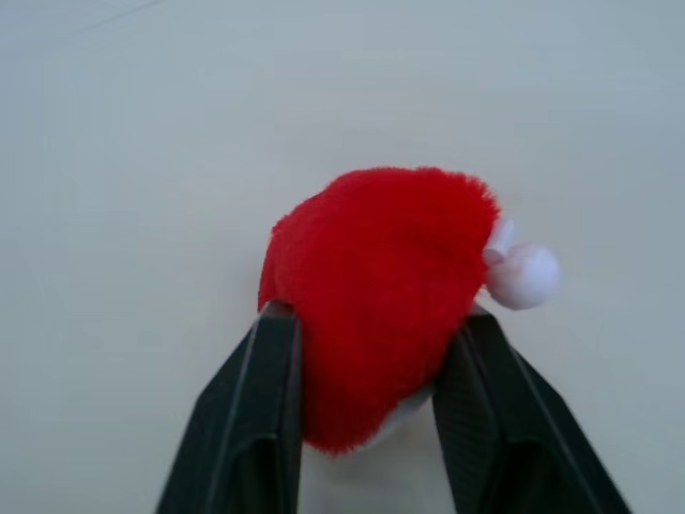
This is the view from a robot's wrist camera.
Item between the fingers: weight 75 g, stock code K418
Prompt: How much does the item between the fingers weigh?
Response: 75 g

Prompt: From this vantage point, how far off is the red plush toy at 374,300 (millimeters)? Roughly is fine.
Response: 75 millimeters

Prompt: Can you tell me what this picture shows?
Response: A fuzzy red item with a white bobble sits between two dark gripper fingers against a plain pale background.

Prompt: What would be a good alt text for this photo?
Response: Dark gripper fingers around a fluffy red item with a white bobble.

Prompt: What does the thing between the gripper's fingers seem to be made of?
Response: Soft, plush fabric

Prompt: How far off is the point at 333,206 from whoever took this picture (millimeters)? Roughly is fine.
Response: 88 millimeters

